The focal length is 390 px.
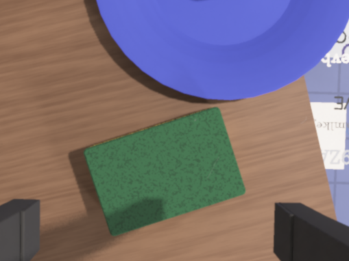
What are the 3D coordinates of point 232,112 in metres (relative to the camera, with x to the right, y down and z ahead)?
(0.042, -0.013, 0.279)

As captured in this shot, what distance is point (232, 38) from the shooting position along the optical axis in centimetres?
27.2

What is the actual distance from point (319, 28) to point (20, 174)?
0.232 meters

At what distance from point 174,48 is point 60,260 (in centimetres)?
17.3

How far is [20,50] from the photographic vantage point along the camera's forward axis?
10.68 inches

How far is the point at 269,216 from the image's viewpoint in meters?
0.283

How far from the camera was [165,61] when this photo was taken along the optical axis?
0.859ft

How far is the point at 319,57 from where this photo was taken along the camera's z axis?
262mm

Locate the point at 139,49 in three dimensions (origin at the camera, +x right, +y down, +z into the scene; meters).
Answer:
(-0.024, -0.055, 0.259)

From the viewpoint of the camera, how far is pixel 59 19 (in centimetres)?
27.1

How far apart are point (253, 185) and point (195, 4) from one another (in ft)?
0.446

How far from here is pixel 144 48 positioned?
260mm

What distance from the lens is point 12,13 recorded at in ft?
0.886

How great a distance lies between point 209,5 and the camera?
27.1cm

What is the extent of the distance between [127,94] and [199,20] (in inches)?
2.90

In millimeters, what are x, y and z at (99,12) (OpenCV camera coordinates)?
(-54, -84, 272)
